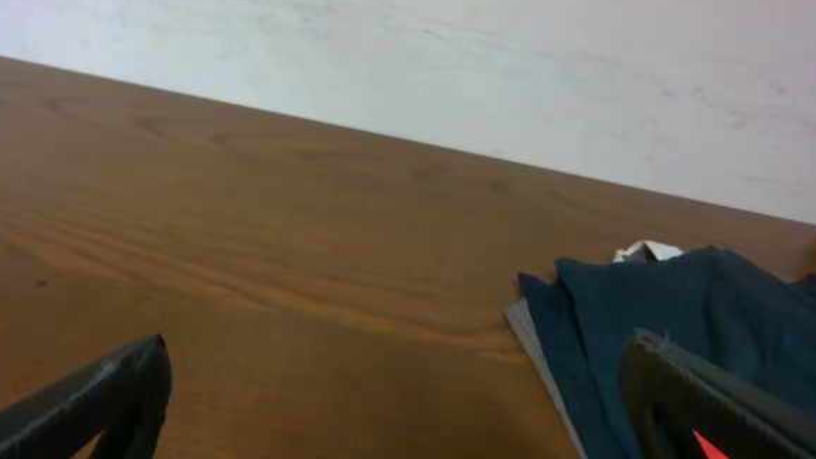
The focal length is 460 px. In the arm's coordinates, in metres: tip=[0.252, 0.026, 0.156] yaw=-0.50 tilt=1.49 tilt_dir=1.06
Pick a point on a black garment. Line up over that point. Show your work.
Black garment: pixel (761, 325)
Spot straight below the gripper: below the image
Offset right in the image: about 0.274 m
Offset up in the image: about 0.167 m
Image right, in the arm's axes = (cos(yaw), sin(yaw)) = (cos(-0.50), sin(-0.50)) = (0.878, -0.479)
Image up, in the arm's axes = (-sin(yaw), cos(yaw)) = (0.479, 0.878)
Move = offset right * image right + offset up * image up = 0.274 * (0.878, -0.479) + 0.167 * (0.479, 0.878) = (0.321, 0.015) m
Target = tip + move = (0.252, 0.026) + (0.321, 0.015) = (0.573, 0.041) m
Distance to move = sqrt(0.321^2 + 0.015^2) = 0.321 m
Lined up to begin with (within 0.02 m)? 0.321 >= 0.02, so no
